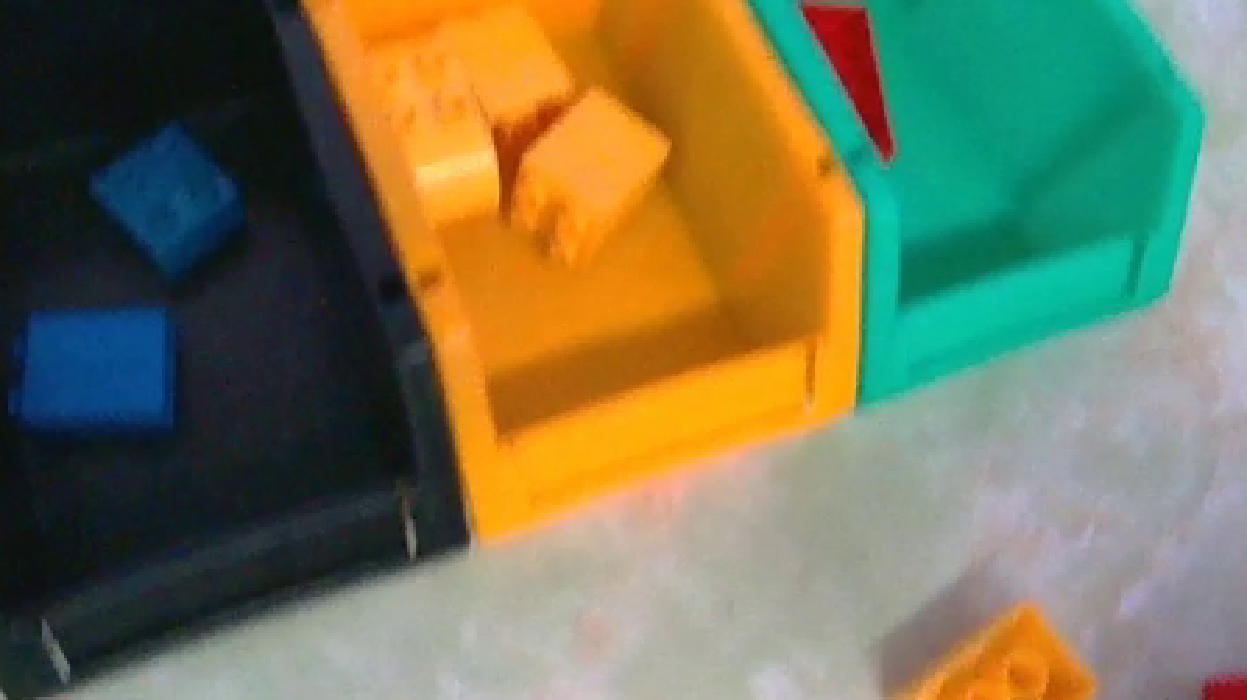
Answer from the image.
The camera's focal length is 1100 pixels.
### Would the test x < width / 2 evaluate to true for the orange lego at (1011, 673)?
no

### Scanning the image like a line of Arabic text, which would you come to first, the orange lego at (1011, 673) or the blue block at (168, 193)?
the orange lego

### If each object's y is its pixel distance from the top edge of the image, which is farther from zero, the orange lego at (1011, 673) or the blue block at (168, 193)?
the orange lego

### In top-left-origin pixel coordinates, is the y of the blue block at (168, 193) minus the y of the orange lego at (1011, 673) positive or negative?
negative

